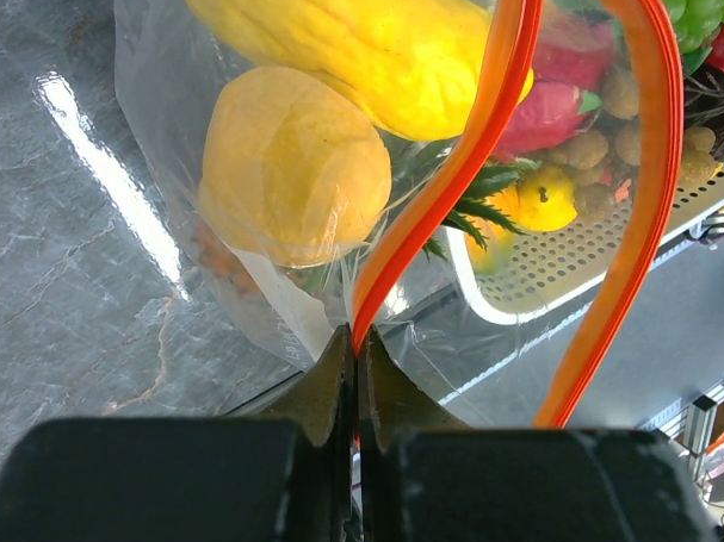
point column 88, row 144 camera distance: 27 centimetres.
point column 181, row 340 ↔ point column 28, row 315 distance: 10 centimetres.
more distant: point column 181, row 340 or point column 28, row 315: Point column 181, row 340.
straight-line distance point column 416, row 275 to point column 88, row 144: 27 centimetres.
